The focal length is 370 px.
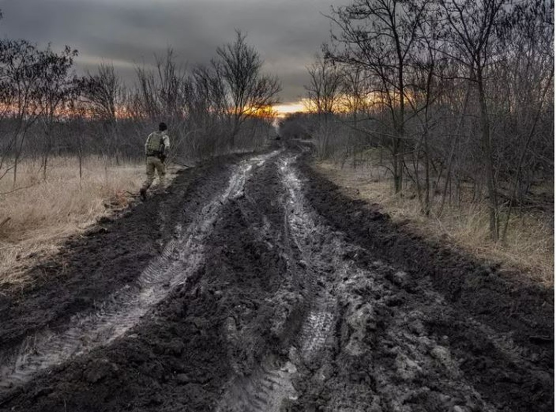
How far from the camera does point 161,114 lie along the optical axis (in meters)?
21.9

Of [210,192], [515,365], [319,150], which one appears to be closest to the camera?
[515,365]

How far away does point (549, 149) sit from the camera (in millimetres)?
9031

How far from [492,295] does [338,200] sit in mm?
6092

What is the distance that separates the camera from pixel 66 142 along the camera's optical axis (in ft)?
67.1

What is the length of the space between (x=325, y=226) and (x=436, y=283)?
3.31 meters

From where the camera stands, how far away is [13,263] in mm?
5281

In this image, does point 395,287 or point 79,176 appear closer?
point 395,287

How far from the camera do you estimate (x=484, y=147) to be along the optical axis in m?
6.70

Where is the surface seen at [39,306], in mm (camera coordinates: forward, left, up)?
(4312, 2746, -1151)

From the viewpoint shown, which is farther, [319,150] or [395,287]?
[319,150]

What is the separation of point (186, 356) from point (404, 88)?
357 inches

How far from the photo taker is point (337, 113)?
2498 centimetres

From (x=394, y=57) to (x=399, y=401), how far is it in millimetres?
9445

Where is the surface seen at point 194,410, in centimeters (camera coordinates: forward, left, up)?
(287, 64, -156)

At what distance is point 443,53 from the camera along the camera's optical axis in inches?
284

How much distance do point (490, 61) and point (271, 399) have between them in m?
8.09

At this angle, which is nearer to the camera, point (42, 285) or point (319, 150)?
point (42, 285)

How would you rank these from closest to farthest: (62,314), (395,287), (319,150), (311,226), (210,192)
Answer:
1. (62,314)
2. (395,287)
3. (311,226)
4. (210,192)
5. (319,150)

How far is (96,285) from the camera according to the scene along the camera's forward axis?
4.95 m

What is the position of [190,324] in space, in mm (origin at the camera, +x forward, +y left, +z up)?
(4121, 961, -1304)

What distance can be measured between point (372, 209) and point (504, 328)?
5110 millimetres

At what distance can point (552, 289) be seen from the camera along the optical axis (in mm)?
4359
